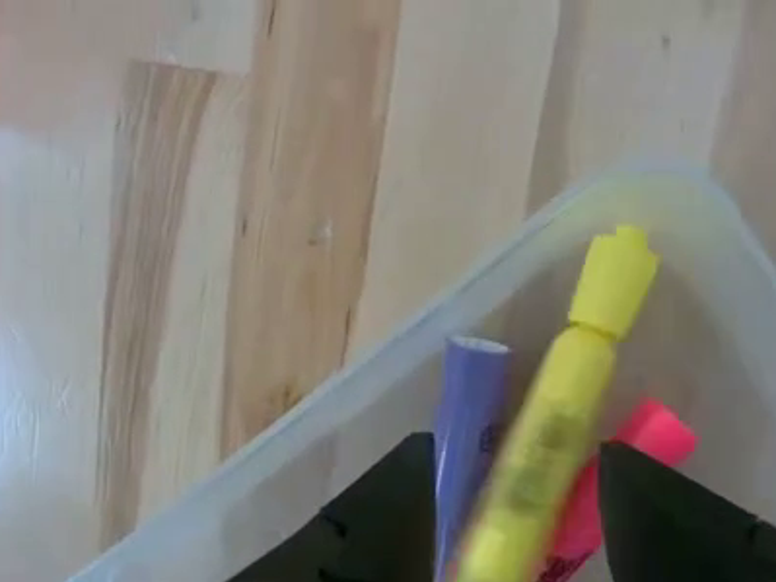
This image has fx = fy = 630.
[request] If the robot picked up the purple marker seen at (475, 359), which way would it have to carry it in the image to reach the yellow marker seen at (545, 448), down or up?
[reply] down
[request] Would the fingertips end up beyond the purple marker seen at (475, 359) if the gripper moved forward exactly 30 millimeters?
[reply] no
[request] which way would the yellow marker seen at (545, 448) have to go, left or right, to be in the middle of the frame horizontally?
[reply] left
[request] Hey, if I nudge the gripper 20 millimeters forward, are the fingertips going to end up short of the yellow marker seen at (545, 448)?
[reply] yes
